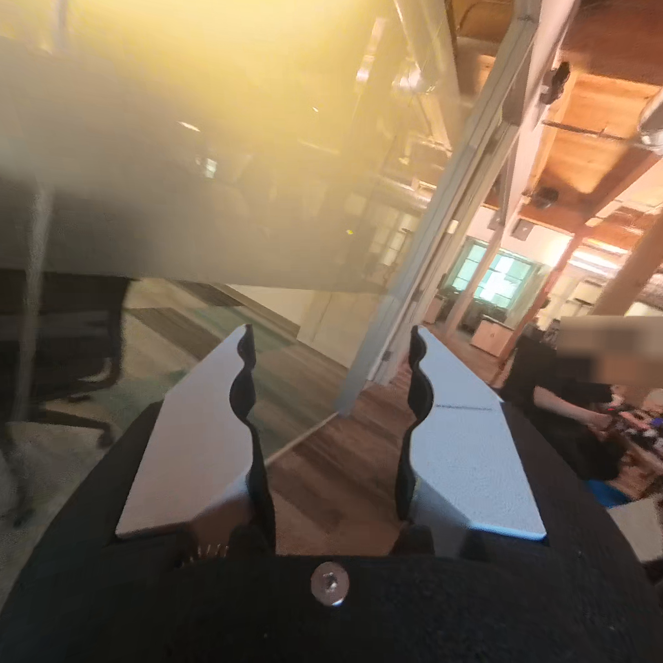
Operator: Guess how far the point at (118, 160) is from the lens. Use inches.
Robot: 20.1
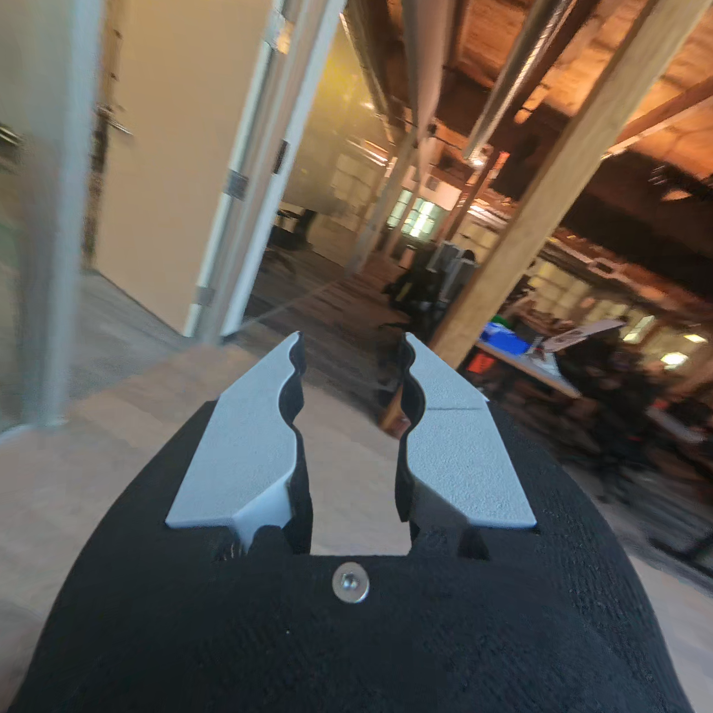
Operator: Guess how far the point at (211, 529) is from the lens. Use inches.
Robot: 2.4
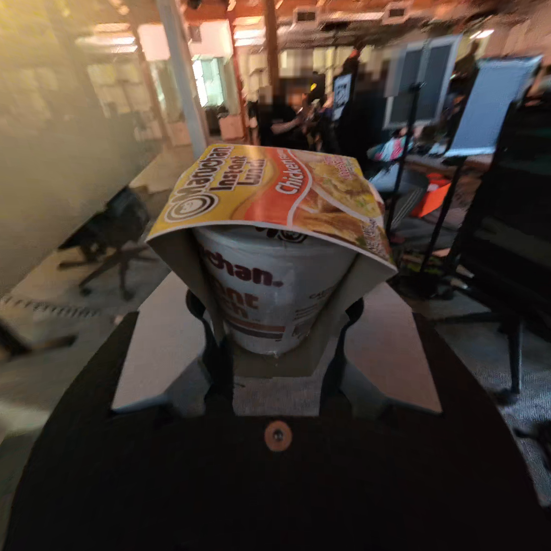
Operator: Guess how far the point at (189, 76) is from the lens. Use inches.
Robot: 102.4
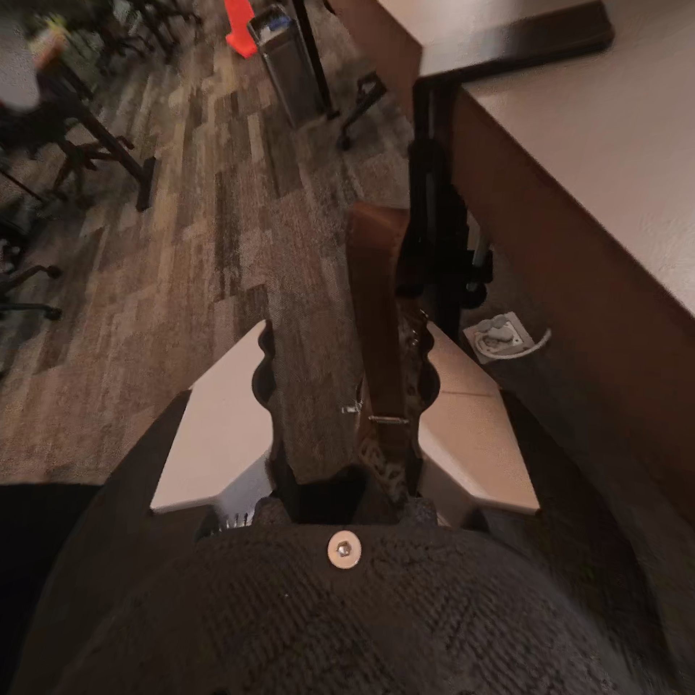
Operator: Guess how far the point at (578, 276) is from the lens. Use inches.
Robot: 2.6
